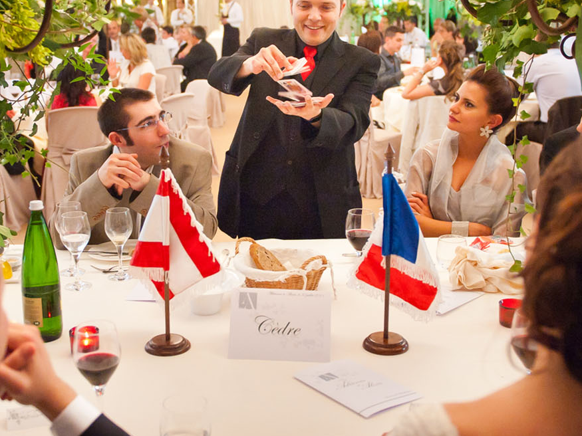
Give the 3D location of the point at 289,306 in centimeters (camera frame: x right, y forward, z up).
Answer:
(0, 154, -18)

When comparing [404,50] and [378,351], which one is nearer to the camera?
[378,351]

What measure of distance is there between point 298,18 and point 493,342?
140 cm

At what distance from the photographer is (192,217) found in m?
1.62

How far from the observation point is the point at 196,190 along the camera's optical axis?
2.65 metres

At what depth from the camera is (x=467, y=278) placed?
1.93 meters

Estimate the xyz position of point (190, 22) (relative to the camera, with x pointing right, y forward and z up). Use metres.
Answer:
(-1.55, 11.37, 3.01)

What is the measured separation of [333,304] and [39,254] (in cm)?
71

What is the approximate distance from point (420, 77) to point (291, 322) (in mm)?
4503

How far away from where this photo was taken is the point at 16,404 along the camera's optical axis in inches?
53.0

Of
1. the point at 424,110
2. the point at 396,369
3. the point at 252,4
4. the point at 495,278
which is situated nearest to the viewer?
the point at 396,369

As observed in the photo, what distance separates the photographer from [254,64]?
2422 mm

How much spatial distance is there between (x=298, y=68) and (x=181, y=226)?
3.22ft

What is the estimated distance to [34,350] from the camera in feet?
3.42

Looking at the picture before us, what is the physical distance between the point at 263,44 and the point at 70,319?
135 centimetres

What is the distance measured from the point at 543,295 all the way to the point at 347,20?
47.6 feet

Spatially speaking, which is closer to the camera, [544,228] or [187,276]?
[544,228]

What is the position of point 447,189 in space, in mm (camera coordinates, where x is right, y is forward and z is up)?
(592, 2801, 107)

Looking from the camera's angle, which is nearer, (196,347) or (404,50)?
(196,347)

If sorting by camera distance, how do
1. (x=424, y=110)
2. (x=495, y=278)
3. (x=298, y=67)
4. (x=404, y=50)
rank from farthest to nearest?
(x=404, y=50) → (x=424, y=110) → (x=298, y=67) → (x=495, y=278)

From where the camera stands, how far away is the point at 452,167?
284 centimetres

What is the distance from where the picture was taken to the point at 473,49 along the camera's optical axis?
825cm

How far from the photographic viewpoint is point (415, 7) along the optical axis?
1098cm
